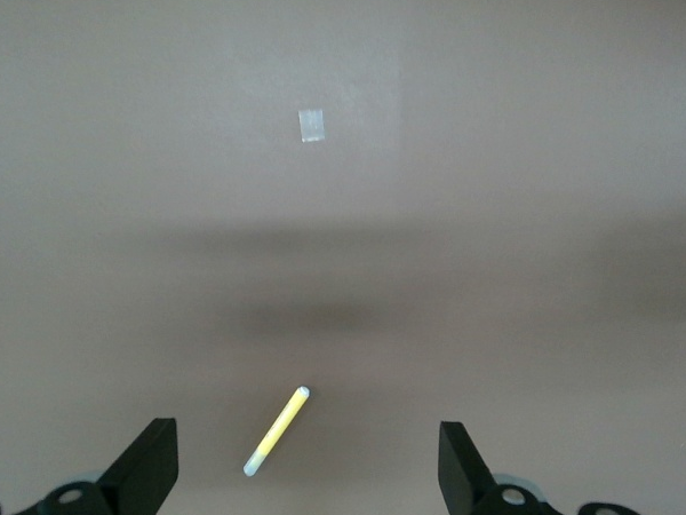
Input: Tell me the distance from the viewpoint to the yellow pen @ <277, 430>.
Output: 52.4 centimeters.
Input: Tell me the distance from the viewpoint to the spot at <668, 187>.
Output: 49.2 centimeters.
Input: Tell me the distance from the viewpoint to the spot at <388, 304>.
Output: 50.3 centimeters.
